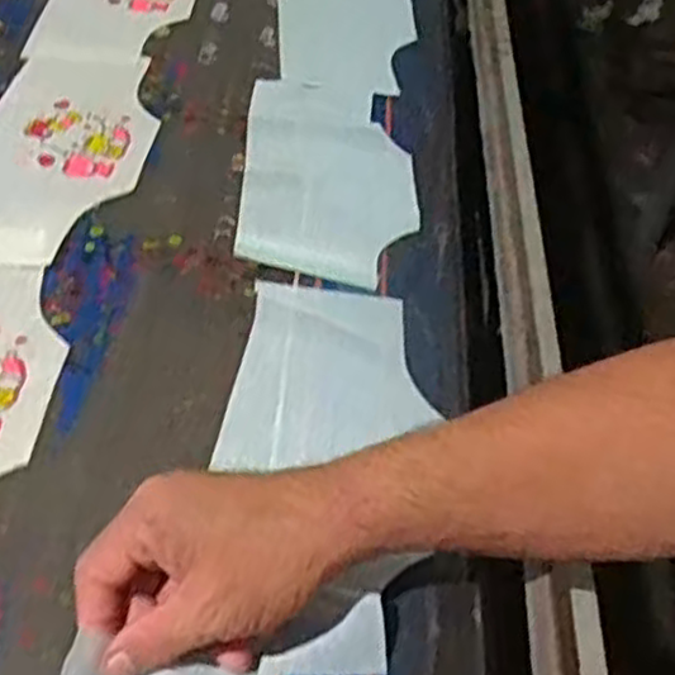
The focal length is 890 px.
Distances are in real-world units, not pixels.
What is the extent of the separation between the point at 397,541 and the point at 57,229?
1.174 ft

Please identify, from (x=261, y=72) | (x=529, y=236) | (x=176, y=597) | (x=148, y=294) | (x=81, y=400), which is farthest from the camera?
(x=261, y=72)

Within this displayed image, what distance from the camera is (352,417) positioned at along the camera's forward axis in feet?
1.842

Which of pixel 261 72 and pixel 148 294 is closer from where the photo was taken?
pixel 148 294

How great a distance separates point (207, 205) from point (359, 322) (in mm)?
158

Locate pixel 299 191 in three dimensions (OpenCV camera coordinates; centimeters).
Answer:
(-3.0, -11.5, 69.2)

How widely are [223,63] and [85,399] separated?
1.246 feet

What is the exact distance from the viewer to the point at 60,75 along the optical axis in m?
0.757

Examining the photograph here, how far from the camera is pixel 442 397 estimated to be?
22.97 inches

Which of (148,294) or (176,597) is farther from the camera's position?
(148,294)

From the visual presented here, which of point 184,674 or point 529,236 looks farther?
point 529,236

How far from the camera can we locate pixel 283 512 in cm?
41.7

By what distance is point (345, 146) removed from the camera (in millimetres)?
728

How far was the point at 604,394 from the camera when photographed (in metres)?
0.423

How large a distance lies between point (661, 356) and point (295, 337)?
0.814 feet

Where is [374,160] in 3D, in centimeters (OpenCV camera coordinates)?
(2.9, -14.6, 72.4)

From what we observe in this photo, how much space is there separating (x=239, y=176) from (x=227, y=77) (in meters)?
0.129

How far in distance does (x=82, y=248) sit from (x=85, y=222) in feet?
0.094

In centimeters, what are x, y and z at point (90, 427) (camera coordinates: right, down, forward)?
(-14.7, 5.3, 53.2)

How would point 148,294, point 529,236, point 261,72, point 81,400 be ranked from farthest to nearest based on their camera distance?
point 261,72, point 529,236, point 148,294, point 81,400

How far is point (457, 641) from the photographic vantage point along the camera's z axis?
488 millimetres

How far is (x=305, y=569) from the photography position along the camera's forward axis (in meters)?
0.412

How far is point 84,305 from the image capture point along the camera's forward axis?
0.593 m
